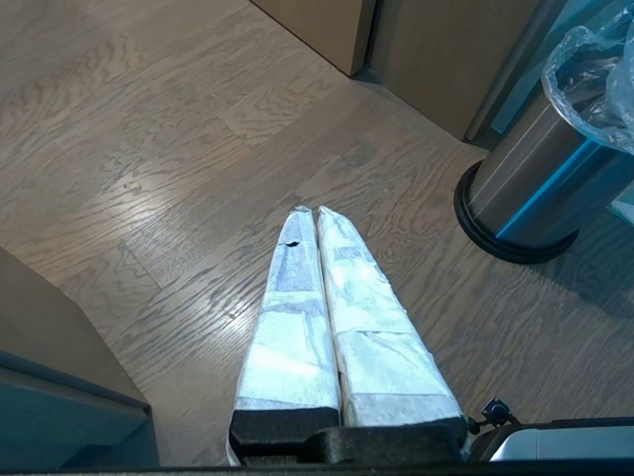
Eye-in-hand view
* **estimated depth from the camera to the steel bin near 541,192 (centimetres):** 70.1
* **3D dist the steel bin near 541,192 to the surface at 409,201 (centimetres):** 24.3
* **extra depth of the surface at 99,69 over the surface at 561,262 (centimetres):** 17.4
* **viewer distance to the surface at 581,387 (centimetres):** 73.3
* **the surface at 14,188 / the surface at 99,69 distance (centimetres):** 36.7
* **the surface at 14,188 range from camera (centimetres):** 83.9
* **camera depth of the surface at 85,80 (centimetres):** 98.9
